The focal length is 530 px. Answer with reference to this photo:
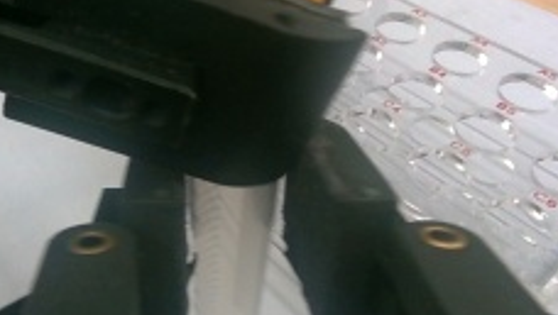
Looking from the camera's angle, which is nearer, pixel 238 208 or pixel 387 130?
pixel 238 208

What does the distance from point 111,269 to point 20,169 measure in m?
0.198

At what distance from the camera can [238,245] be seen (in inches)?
3.61

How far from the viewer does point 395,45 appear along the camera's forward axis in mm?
194

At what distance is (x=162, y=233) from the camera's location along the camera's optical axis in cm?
7.5

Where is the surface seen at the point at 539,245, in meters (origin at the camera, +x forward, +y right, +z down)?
(0.141, 0.063, 0.022)

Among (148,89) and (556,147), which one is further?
(556,147)

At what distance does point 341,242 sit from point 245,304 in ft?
0.112

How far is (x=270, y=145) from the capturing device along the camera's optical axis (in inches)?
2.54

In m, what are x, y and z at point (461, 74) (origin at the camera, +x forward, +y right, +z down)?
(0.185, 0.058, -0.027)

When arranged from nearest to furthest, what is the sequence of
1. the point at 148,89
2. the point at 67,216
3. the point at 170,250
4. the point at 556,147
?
the point at 148,89 < the point at 170,250 < the point at 556,147 < the point at 67,216

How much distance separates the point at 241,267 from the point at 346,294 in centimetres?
2.2

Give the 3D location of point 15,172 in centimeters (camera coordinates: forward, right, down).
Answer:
(23.4, -12.3, 0.7)

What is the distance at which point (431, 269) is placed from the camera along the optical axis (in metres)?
0.069

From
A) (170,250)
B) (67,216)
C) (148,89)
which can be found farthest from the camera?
(67,216)

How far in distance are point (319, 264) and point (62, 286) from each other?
0.126ft

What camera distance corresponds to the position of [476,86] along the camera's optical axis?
180 mm

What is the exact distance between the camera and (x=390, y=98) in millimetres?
176

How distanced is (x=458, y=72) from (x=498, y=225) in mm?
60

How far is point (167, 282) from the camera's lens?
0.077m

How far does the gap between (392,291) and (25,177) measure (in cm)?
20.5

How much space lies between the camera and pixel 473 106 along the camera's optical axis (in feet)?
0.572

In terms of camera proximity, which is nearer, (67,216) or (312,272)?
(312,272)
